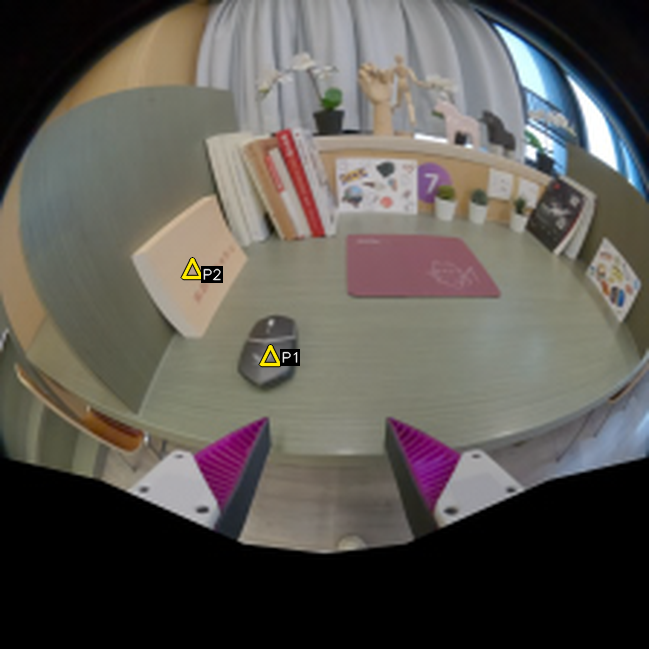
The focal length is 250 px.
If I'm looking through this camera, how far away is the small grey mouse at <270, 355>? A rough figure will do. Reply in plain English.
The camera is separated from the small grey mouse at <270, 355> by 27 centimeters.
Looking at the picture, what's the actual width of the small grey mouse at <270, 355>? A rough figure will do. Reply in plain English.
Side to side, the width of the small grey mouse at <270, 355> is about 6 centimeters.
